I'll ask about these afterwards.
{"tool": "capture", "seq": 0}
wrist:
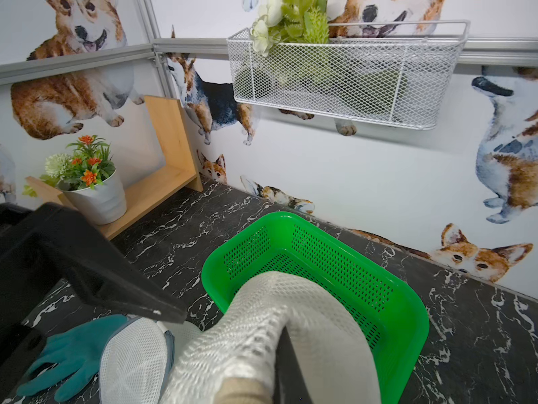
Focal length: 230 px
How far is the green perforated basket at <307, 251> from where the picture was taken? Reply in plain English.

The green perforated basket at <307, 251> lies at roughly 55.6 centimetres from the camera.

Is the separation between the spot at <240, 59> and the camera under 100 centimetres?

Yes.

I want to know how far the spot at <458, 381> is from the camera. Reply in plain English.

In this image, the depth of the spot at <458, 381> is roughly 37.7 centimetres.

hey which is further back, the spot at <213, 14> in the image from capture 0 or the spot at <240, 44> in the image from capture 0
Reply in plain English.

Looking at the spot at <213, 14> in the image from capture 0 and the spot at <240, 44> in the image from capture 0, the one further back is the spot at <213, 14> in the image from capture 0.

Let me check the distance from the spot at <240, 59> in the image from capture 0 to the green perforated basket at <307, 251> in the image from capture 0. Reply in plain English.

The segment joining the spot at <240, 59> in the image from capture 0 and the green perforated basket at <307, 251> in the image from capture 0 has a length of 42.0 centimetres.

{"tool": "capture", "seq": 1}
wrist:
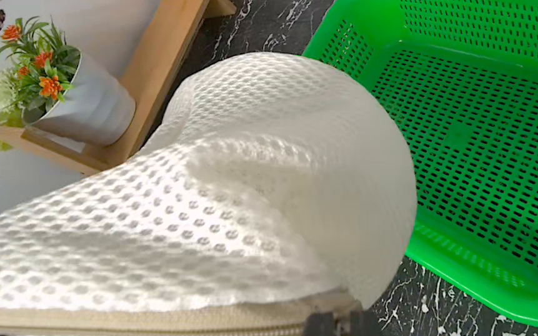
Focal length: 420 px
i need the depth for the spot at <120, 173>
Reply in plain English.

The camera depth at the spot at <120, 173> is 14.1 centimetres.

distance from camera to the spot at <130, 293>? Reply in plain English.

From where the picture was taken, the spot at <130, 293> is about 11.6 centimetres away.

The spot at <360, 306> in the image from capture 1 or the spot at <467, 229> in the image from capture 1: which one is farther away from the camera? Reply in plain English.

Of the spot at <360, 306> in the image from capture 1 and the spot at <467, 229> in the image from capture 1, the camera is farther from the spot at <467, 229> in the image from capture 1.

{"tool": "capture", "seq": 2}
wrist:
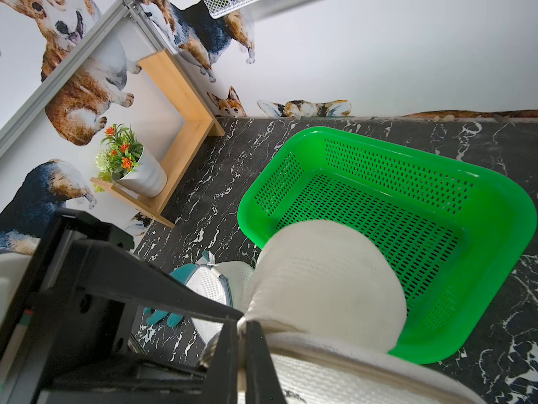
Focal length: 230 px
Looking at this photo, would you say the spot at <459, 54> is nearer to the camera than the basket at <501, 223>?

No.

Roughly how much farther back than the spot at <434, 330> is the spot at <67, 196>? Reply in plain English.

The front-to-back separation from the spot at <434, 330> back to the spot at <67, 196> is 28.1 centimetres.

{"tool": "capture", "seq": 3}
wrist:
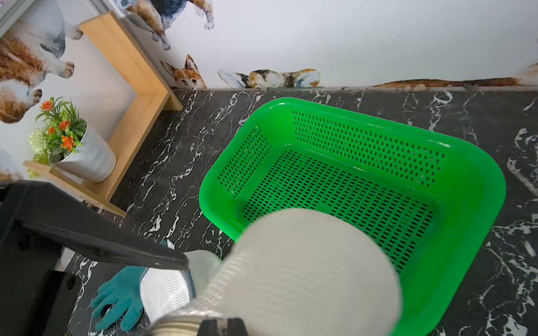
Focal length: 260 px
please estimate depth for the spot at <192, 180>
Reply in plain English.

The spot at <192, 180> lies at roughly 63.0 centimetres from the camera.

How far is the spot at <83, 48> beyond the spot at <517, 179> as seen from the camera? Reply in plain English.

Along the optical axis, the spot at <83, 48> is offset behind the spot at <517, 179> by 21.8 centimetres.

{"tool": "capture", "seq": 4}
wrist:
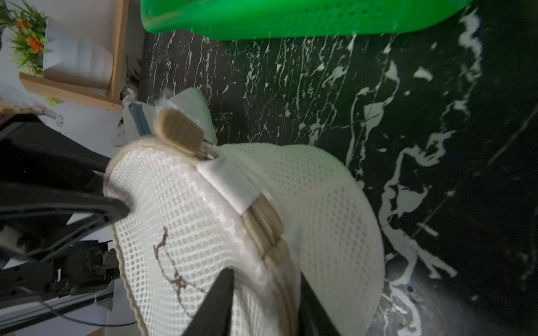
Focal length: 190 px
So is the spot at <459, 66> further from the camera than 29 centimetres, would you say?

No.

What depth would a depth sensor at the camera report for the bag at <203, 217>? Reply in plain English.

The camera is separated from the bag at <203, 217> by 9.1 centimetres.

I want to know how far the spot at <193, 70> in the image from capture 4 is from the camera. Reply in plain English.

The spot at <193, 70> in the image from capture 4 has a depth from the camera of 35.0 centimetres.

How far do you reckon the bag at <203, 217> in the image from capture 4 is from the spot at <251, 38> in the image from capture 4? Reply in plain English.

The real-world distance between the bag at <203, 217> in the image from capture 4 and the spot at <251, 38> in the image from capture 4 is approximately 23.7 centimetres.

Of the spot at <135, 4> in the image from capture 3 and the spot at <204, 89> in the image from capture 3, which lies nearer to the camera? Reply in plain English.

Checking the spot at <135, 4> in the image from capture 3 against the spot at <204, 89> in the image from capture 3, the one with less depth is the spot at <135, 4> in the image from capture 3.

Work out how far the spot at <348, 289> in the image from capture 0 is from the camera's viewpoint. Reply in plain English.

The camera sees the spot at <348, 289> in the image from capture 0 at a depth of 49.4 centimetres.

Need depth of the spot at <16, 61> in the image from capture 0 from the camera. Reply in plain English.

From the look of it, the spot at <16, 61> in the image from capture 0 is 49.2 centimetres from the camera.

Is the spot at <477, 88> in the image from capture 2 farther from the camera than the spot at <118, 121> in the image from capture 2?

No.

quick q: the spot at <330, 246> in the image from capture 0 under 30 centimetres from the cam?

No.

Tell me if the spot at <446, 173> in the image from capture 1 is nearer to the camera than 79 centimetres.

Yes.

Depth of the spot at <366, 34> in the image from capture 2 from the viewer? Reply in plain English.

The spot at <366, 34> in the image from capture 2 appears at a camera distance of 46.7 centimetres.

